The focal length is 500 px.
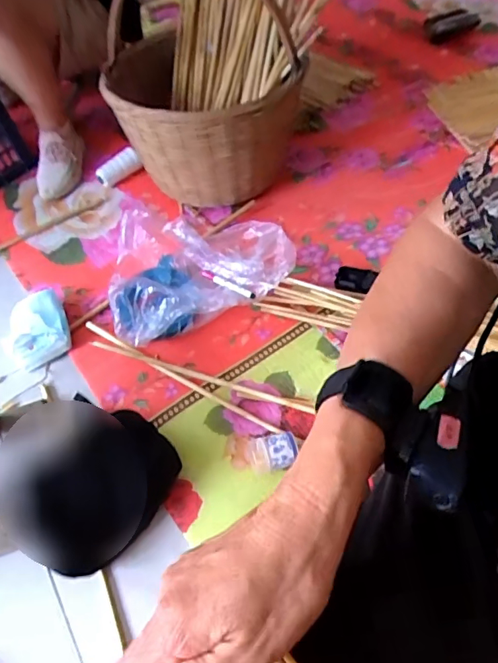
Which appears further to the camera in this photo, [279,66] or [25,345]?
[279,66]

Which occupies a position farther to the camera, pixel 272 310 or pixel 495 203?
pixel 272 310

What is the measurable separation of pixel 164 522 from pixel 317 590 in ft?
1.769

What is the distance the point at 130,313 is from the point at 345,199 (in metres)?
0.619

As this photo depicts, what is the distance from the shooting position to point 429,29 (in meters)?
1.811

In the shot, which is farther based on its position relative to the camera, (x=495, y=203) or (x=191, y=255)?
(x=191, y=255)

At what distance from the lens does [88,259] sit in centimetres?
107.1

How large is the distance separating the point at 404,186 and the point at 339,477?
111.9cm

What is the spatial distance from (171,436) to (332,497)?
586 millimetres

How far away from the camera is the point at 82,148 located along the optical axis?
1.240 metres

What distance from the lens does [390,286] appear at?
348 millimetres

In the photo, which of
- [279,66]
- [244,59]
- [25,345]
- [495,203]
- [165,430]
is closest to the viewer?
[495,203]

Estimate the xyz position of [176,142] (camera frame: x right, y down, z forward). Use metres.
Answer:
(-0.138, -0.358, 0.958)

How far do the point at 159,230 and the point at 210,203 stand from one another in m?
0.241

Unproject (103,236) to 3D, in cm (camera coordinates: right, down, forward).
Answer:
(-32.3, -21.2, 112.3)

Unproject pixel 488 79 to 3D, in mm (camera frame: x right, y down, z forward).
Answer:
(719, -757, 1515)

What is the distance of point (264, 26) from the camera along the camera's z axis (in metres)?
1.313

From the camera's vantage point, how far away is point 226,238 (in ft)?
3.310

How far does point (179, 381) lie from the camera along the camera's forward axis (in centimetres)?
86.6

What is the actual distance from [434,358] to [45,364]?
0.767m

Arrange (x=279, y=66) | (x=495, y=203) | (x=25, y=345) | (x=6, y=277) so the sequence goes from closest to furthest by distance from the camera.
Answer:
(x=495, y=203) < (x=25, y=345) < (x=6, y=277) < (x=279, y=66)

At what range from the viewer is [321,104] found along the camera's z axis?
145.5 centimetres

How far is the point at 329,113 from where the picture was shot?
1.478 metres
